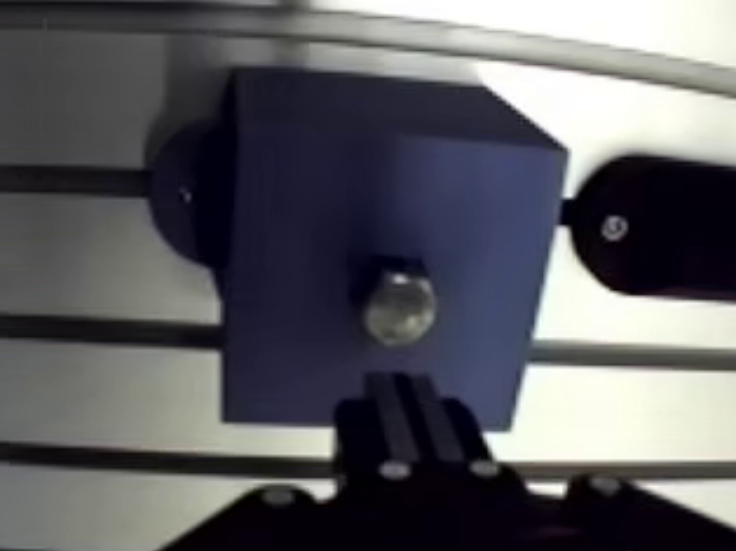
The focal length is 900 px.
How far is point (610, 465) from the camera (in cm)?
31.5
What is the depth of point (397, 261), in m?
0.198
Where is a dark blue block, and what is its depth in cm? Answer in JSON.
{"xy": [399, 169], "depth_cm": 19.1}
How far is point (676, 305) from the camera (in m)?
0.284
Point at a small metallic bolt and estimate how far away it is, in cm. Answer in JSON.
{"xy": [399, 303], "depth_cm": 19.6}
